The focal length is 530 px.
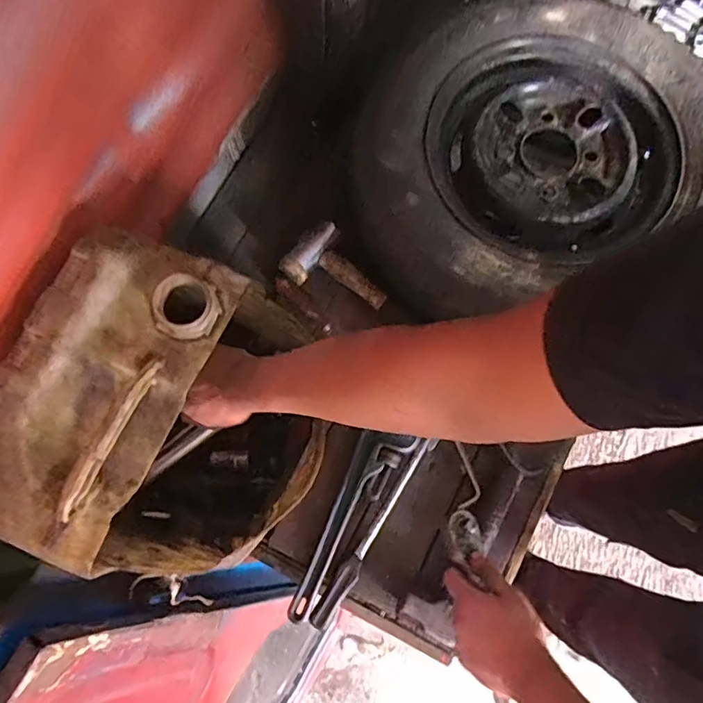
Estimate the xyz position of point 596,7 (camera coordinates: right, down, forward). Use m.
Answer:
(0.333, -0.468, 0.726)

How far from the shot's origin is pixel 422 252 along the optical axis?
2.191 ft

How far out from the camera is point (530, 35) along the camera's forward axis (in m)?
0.723

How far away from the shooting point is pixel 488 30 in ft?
2.380

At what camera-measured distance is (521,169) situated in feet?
2.328

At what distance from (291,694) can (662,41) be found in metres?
1.333

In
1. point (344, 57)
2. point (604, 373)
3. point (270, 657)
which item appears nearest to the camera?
point (604, 373)

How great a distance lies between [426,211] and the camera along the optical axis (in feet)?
2.176

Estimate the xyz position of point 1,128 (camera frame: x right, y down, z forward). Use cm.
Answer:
(-26.1, -16.6, 39.8)

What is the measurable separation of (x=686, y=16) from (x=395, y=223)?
26.05 inches

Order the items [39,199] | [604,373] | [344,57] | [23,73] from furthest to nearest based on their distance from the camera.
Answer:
1. [344,57]
2. [39,199]
3. [23,73]
4. [604,373]

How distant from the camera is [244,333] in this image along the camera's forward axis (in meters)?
0.688

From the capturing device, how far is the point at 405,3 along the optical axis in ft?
2.267

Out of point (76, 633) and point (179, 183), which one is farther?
point (179, 183)

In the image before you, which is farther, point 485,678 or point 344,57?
point 344,57

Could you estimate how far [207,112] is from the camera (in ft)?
2.149

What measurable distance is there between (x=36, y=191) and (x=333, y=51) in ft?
1.404

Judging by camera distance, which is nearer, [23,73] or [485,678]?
[23,73]

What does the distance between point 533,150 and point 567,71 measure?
135 mm

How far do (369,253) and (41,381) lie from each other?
1.387ft

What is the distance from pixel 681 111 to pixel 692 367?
2.112 ft

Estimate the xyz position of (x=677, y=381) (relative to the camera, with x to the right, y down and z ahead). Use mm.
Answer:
(145, 13, 238)

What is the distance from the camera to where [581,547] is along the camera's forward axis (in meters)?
1.323
